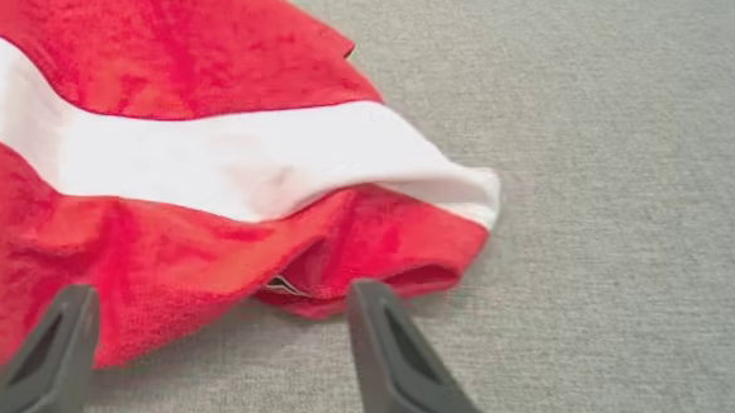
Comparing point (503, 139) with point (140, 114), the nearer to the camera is point (140, 114).
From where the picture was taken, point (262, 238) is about 185 mm away.
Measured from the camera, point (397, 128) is 208 mm away.
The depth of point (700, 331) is 212 mm.
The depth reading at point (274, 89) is 209 mm.
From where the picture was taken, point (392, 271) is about 193 mm away.
